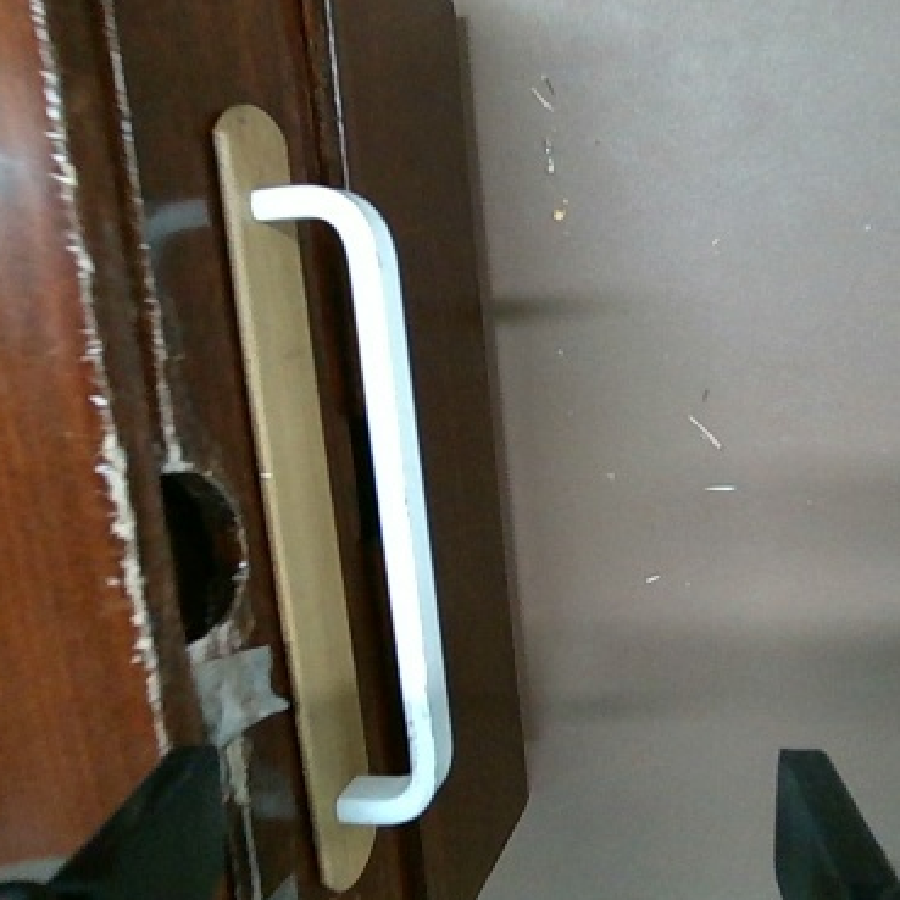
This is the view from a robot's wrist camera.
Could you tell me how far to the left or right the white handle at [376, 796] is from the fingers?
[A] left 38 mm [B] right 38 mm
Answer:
A
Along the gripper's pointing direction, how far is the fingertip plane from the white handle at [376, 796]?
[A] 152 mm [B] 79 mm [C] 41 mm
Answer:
B
